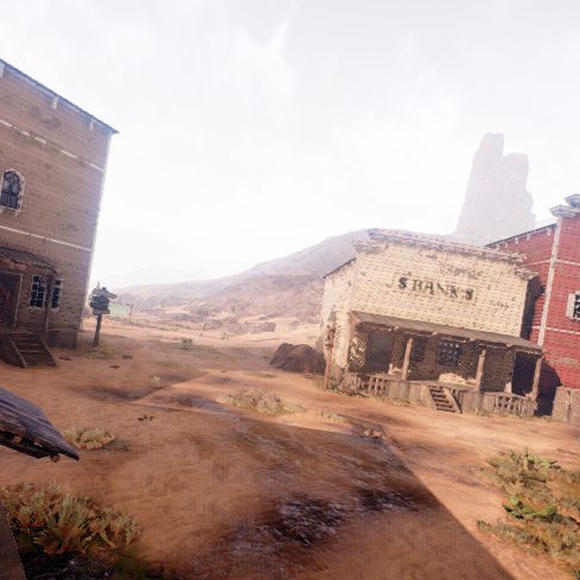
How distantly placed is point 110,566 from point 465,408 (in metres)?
19.2

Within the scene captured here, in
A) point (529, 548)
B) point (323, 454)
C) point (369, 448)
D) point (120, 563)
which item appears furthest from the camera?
point (369, 448)

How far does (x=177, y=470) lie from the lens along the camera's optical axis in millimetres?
6891

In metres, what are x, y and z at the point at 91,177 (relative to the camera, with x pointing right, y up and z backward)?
(-9.63, 5.38, -18.87)

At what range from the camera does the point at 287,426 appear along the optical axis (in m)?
11.0

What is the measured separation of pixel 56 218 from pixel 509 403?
24.1 meters

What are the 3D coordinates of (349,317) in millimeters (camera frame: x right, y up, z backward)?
(3176, -1551, -20354)

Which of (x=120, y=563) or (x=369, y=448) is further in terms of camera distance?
(x=369, y=448)

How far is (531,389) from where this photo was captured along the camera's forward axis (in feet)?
72.1

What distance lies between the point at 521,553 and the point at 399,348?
15869mm

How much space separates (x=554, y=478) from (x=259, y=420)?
828 cm

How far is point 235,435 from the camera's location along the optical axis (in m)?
9.29

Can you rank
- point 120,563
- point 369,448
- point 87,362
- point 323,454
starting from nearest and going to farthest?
point 120,563 < point 323,454 < point 369,448 < point 87,362

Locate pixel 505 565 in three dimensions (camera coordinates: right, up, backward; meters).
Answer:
(3.27, -4.18, -5.44)

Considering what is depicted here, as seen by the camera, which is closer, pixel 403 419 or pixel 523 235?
pixel 403 419

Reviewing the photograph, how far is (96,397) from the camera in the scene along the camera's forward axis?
35.4 ft

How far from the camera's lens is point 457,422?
15526 millimetres

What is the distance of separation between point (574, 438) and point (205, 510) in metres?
17.6

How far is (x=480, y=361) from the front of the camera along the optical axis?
19857mm

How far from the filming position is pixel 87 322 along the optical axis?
3499 cm

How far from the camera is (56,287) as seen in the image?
699 inches

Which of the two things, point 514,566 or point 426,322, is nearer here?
point 514,566

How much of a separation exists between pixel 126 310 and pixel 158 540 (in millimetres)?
37311
